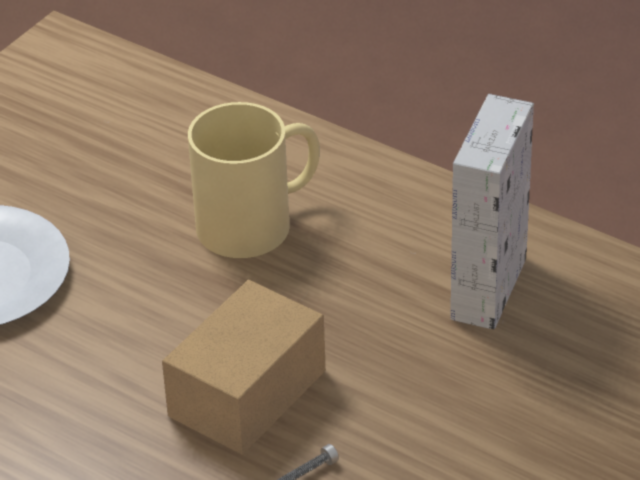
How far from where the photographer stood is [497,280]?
1.79 metres

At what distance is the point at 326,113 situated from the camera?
3.20 metres

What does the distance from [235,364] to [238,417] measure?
4.2 cm

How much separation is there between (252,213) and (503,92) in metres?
1.42

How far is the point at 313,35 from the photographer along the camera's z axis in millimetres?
3348

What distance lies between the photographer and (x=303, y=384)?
1765mm

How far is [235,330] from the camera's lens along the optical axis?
1737mm

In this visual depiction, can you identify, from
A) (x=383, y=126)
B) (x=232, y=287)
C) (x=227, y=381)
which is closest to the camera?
(x=227, y=381)

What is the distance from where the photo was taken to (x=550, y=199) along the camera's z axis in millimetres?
3046

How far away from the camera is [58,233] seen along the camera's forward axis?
1.91m

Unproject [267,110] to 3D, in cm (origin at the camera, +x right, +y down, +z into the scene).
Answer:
(-4.5, -11.1, 187.7)

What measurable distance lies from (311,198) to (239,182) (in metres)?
0.13

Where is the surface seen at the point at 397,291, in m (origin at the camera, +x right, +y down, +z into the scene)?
(0.066, 0.044, 1.859)

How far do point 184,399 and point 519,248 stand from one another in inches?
12.69

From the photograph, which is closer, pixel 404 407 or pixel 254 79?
pixel 404 407

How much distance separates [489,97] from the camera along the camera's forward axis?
1.78m

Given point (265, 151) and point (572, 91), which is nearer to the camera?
point (265, 151)
